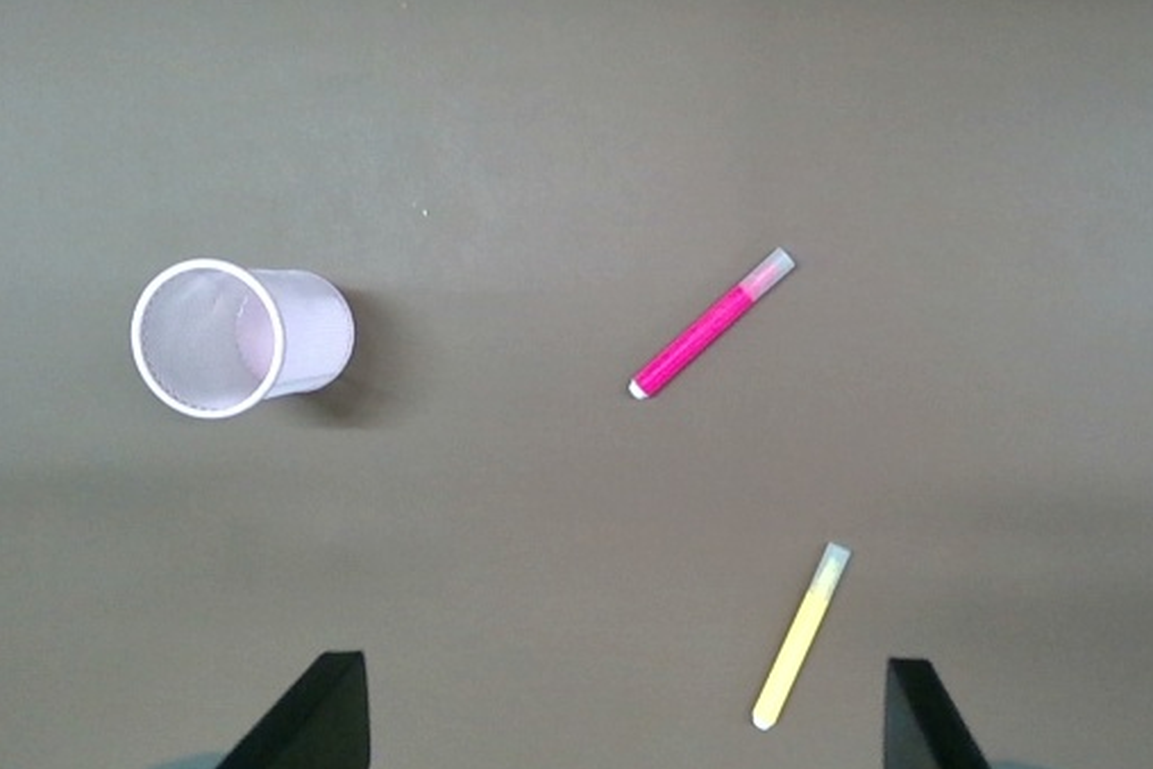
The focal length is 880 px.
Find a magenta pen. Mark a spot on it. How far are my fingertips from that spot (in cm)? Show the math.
Where the fingertips would meet: pixel (635, 677), depth ≈ 16.4 cm
Magenta pen: pixel (711, 325), depth ≈ 57.0 cm
Forward = object depth − fingertip depth = 57.0 − 16.4 = 40.6 cm
Right of the fingertips ≈ 2.2 cm
Down from the fingertips ≈ -8.0 cm
Total distance = √(forward² + right² + down²) = √(40.6² + 2.2² + (-8.0)²) = 41.4 cm
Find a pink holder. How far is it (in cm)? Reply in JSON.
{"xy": [234, 339], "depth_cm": 56.6}
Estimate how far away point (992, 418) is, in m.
0.57
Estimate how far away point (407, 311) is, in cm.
58.9
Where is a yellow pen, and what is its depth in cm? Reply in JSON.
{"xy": [800, 638], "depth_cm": 58.0}
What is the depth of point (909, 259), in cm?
56.4
